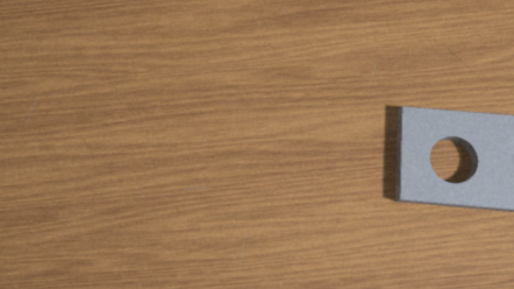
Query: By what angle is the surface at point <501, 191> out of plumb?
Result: 90°.
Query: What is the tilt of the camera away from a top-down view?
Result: 11°.
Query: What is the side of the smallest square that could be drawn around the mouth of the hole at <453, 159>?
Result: 2.3 centimeters.
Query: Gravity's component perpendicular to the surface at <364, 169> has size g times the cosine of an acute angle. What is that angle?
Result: 0°.
